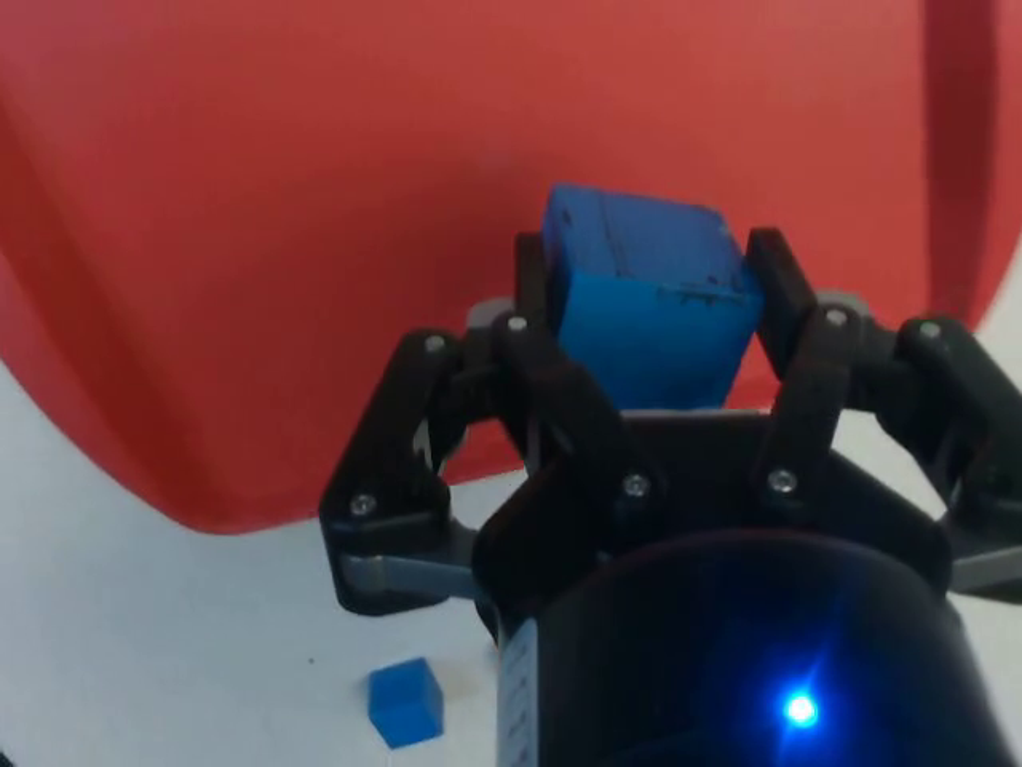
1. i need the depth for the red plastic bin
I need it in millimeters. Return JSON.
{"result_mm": 368}
